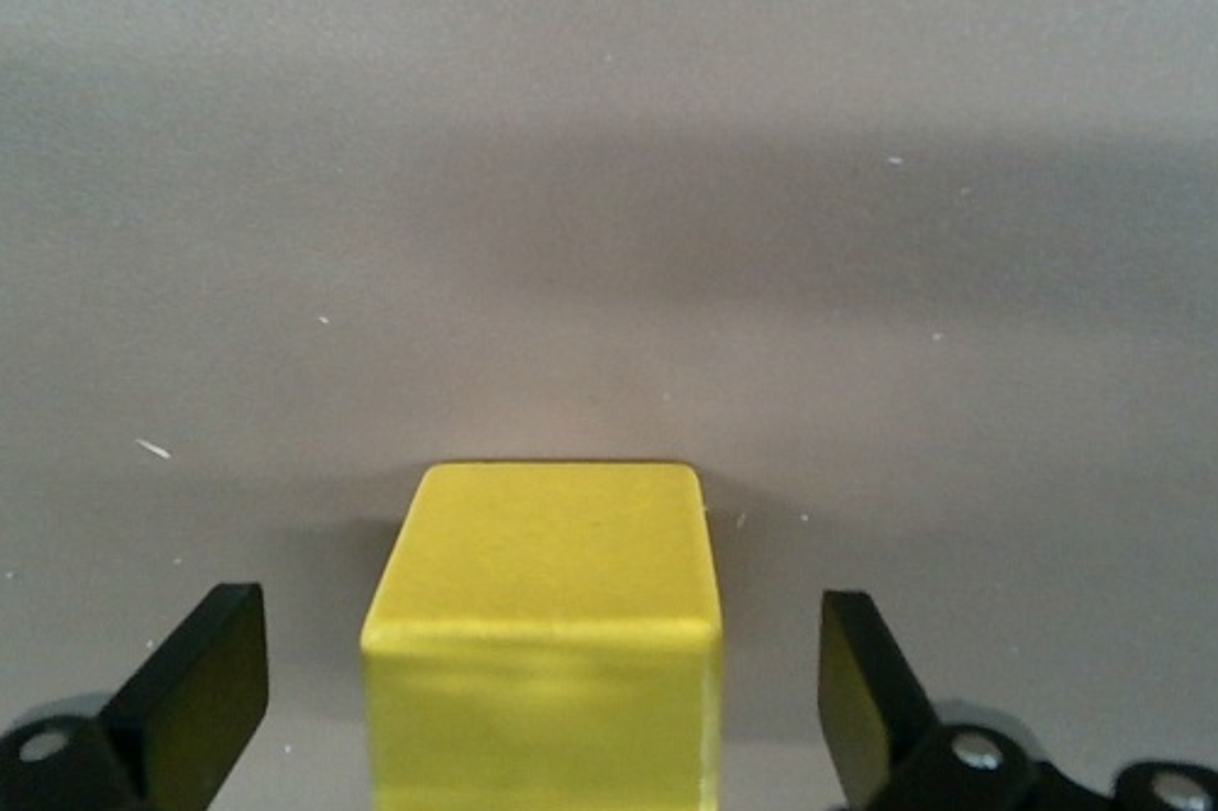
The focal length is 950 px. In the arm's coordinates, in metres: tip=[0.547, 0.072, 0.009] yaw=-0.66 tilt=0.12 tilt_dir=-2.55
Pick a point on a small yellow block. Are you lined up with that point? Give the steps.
Small yellow block: pixel (545, 660)
Going straight down, the gripper lands at: (551, 614)
Error right in the image ≈ 0.003 m
Error up in the image ≈ 0.015 m (measured parallel to the ground, though from here the point appears below the landing spot)
Image right, in the arm's axes = (cos(yaw), sin(yaw)) = (cos(-0.66), sin(-0.66)) = (0.790, -0.613)
Image up, in the arm's axes = (-sin(yaw), cos(yaw)) = (0.613, 0.790)
Move = error right × image right + error up × image up = 0.003 × (0.790, -0.613) + 0.015 × (0.613, 0.790) = (0.012, 0.010) m
New position = tip + move = (0.547, 0.072) + (0.012, 0.010) = (0.559, 0.082) m
Distance to move = √(0.012² + 0.010²) = 0.016 m
Lined up (within 0.02 m)? 0.016 < 0.02, so yes
